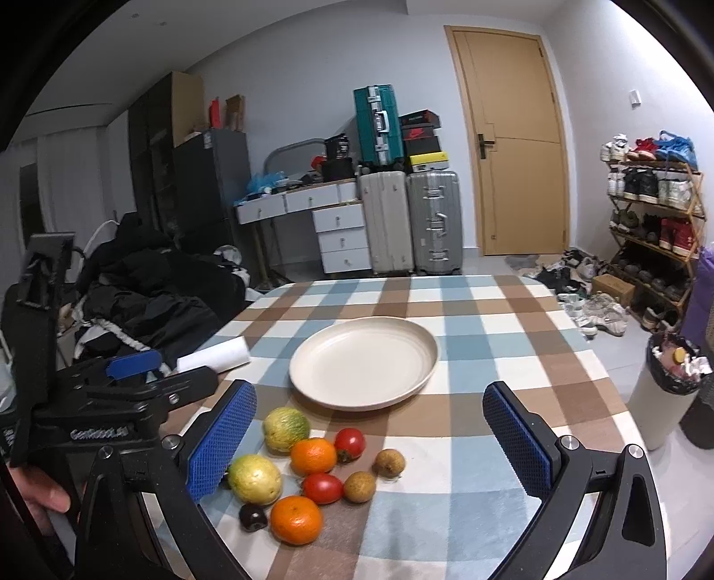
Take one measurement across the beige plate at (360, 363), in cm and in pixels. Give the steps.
True size ≈ 21.1 cm
Edges: (289, 374), (438, 354)
Size in pixels = sqrt((438 - 289)^2 + (374 - 354)^2) = 150 px
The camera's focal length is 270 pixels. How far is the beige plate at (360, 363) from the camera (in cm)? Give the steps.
Depth = focal length * true size / size in pixels = 270 * 21.1 / 150 = 38.0 cm
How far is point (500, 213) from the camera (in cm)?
277.9
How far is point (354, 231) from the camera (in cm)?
221.5
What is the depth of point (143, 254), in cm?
68.5
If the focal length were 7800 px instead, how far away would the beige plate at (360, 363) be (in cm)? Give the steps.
Depth = focal length * true size / size in pixels = 7800 * 21.1 / 150 = 1097.2 cm
